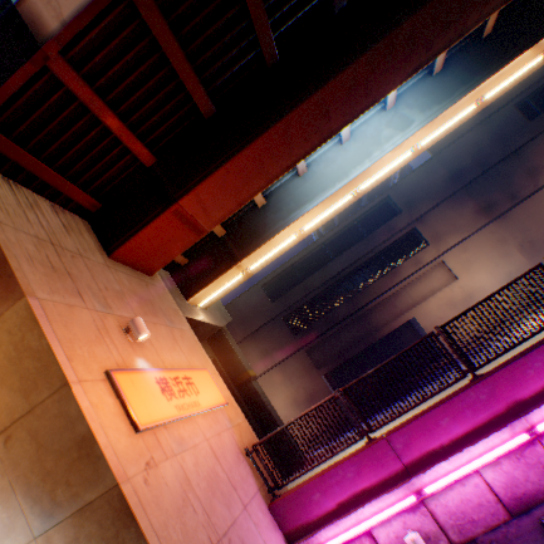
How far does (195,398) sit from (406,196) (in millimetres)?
25899

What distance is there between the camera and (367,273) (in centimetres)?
3072

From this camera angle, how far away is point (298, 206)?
14653 millimetres

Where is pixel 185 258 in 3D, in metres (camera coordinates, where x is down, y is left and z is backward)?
(-0.43, 3.22, -14.66)

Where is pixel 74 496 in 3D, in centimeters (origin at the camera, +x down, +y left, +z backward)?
(297, 260, -475)

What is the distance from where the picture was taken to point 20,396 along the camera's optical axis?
5231 mm

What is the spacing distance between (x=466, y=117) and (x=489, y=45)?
221cm

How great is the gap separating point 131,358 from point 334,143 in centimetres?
1087

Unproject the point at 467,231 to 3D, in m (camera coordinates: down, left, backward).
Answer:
(-2.44, -13.03, -29.05)

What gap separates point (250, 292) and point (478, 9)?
22.7 metres

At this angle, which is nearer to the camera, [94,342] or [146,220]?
[94,342]

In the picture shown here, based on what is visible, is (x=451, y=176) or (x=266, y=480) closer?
(x=266, y=480)

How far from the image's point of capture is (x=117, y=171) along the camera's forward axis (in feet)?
32.2

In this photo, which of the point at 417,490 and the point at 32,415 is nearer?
the point at 32,415

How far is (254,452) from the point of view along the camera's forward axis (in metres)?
9.65

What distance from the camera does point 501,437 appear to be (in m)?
7.59

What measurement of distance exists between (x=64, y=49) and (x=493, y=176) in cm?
2900

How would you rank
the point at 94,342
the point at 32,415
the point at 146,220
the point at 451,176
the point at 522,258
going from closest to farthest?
the point at 32,415 → the point at 94,342 → the point at 146,220 → the point at 522,258 → the point at 451,176

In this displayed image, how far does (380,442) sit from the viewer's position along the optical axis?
8.12m

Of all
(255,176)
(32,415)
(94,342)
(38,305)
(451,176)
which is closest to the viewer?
(32,415)

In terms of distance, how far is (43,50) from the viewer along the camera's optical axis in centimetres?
660

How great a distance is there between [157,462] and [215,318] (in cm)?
1140

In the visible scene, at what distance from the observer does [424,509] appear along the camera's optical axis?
7.65 meters
